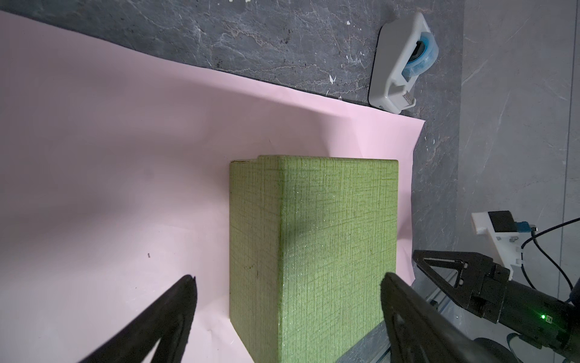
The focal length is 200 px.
(1) What is the forward (approach-axis) distance from the jaw tips to the paper located at column 127, row 129?
Solution: 6.3 cm
(2) My hand camera: how far up or down to the paper located at column 127, row 129 from my aim?
Solution: up by 5.3 cm
(3) need to line the fingers up with the paper located at column 127, row 129, which way, left or right?
Solution: left
